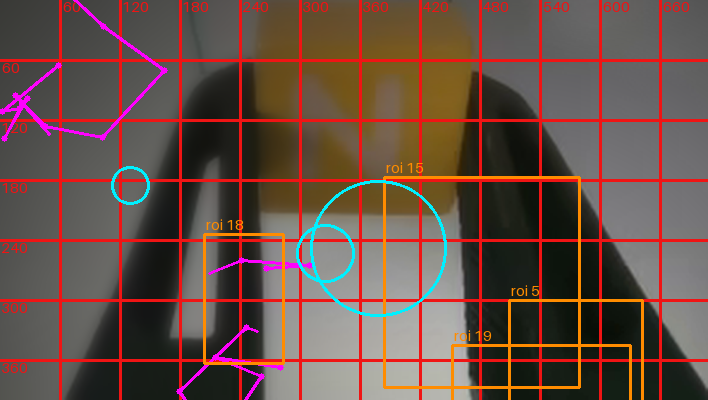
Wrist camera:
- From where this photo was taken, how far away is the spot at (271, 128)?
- ~11.2 centimeters
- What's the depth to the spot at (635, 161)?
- ~17.0 centimeters
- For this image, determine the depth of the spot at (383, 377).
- ~21.4 centimeters
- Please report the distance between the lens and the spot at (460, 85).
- ~10.9 centimeters
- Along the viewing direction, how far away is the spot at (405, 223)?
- ~18.1 centimeters
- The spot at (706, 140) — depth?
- ~16.8 centimeters
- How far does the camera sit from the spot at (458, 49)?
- ~10.6 centimeters
